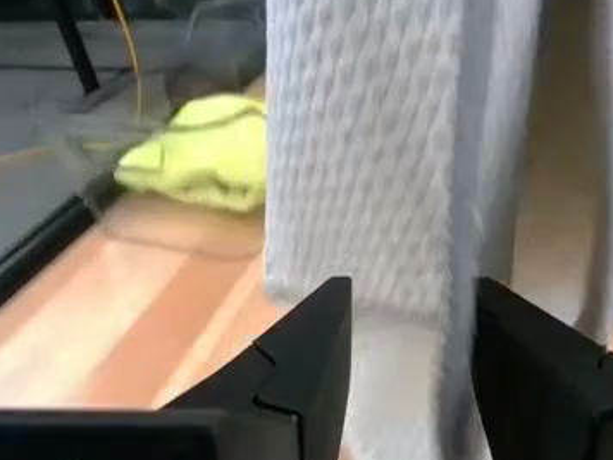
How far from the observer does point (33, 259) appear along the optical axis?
1.367ft

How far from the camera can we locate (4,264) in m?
0.408

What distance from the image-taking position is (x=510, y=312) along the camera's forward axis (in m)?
0.084

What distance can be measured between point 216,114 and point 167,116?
0.106m

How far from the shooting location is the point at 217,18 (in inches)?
23.05

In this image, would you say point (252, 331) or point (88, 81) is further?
point (88, 81)

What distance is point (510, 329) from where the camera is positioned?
80 millimetres

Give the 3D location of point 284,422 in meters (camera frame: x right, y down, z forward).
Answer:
(-0.002, 0.017, 0.051)

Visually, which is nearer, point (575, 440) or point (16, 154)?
point (575, 440)

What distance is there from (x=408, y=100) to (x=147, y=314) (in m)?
0.298

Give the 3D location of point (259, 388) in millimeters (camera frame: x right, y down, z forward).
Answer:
(-5, 18, 65)

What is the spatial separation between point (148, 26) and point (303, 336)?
410.2 cm

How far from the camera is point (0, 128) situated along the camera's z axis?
2953 millimetres

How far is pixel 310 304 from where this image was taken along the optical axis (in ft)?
0.296

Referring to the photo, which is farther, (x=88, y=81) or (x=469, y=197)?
(x=88, y=81)

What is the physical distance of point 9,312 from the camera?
1.264 feet

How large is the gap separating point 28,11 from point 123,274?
4620 millimetres

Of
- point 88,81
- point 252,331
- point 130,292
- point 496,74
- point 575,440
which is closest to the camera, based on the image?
point 575,440

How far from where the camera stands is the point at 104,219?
17.62 inches

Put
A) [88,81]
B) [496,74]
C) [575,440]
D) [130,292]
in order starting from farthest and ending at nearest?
[88,81]
[130,292]
[496,74]
[575,440]

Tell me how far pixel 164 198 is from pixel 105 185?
0.195ft

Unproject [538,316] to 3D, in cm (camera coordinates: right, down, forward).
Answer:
(3.5, 1.3, 8.2)

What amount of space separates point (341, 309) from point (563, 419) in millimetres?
36
